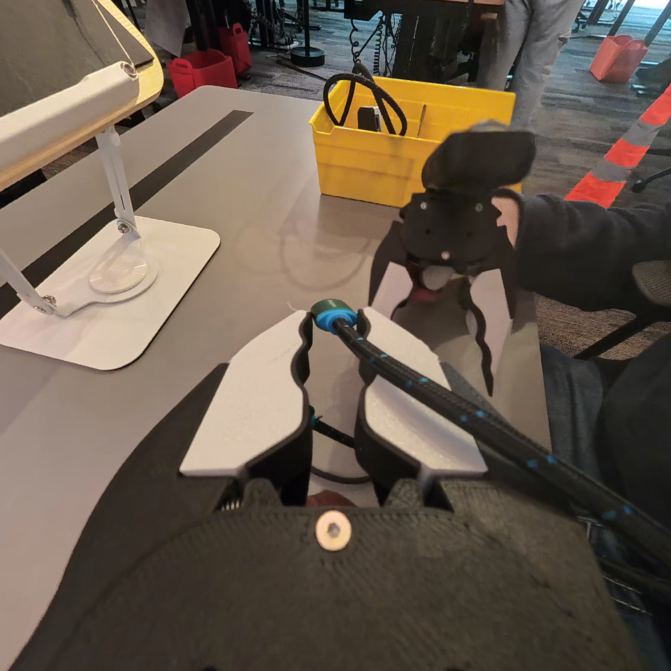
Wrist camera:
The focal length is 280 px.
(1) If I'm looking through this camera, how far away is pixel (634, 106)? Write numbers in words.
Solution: Two hundred sixty-seven centimetres.
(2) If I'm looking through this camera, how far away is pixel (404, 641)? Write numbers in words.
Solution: Four centimetres.
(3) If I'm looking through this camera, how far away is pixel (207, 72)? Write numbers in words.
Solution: Two hundred nine centimetres.
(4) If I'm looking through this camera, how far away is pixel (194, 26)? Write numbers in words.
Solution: Two hundred thirty-five centimetres.
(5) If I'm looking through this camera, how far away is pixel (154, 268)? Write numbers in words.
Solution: Thirty-five centimetres.
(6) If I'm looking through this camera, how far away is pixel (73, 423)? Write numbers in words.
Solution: Twenty-five centimetres.
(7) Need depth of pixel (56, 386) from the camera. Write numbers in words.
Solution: Twenty-seven centimetres.
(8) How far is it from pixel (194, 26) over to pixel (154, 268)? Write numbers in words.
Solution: Three hundred thirty-three centimetres.
